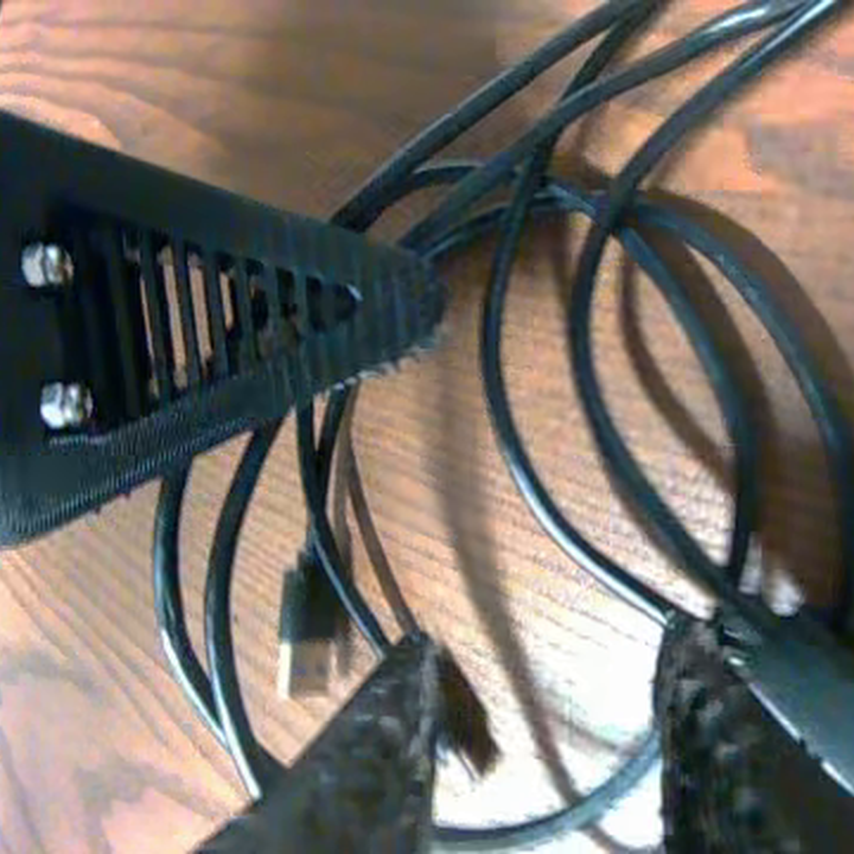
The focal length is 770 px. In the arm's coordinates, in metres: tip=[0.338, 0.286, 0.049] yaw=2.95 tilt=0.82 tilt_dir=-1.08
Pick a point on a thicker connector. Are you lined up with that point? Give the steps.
Thicker connector: pixel (845, 710)
Going straight down, the gripper lands at: (699, 659)
Error right in the image ≈ 0.027 m
Error up in the image ≈ -0.005 m
Image right, in the arm's axes = (cos(yaw), sin(yaw)) = (cos(2.95), sin(2.95)) = (-0.982, 0.190)
Image up, in the arm's axes = (-sin(yaw), cos(yaw)) = (-0.190, -0.982)
Move = error right × image right + error up × image up = 0.027 × (-0.982, 0.190) + (-0.005) × (-0.190, -0.982) = (-0.026, 0.010) m
Target = tip + move = (0.338, 0.286) + (-0.026, 0.010) = (0.312, 0.296) m
Length of the move = √((-0.026)² + 0.010²) = 0.028 m
Lined up (within 0.02 m)? 0.028 ≥ 0.02, so no
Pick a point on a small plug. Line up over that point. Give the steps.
Small plug: pixel (309, 629)
Going straight down, the gripper lands at: (699, 659)
Error right in the image ≈ -0.103 m
Error up in the image ≈ -0.001 m
Image right, in the arm's axes = (cos(yaw), sin(yaw)) = (cos(2.95), sin(2.95)) = (-0.982, 0.190)
Image up, in the arm's axes = (-sin(yaw), cos(yaw)) = (-0.190, -0.982)
Move = error right × image right + error up × image up = -0.103 × (-0.982, 0.190) + (-0.001) × (-0.190, -0.982) = (0.101, -0.019) m
Target = tip + move = (0.338, 0.286) + (0.101, -0.019) = (0.439, 0.267) m
Length of the move = √(0.101² + (-0.019)²) = 0.103 m
Lined up already (within 0.02 m)? 0.103 ≥ 0.02, so no
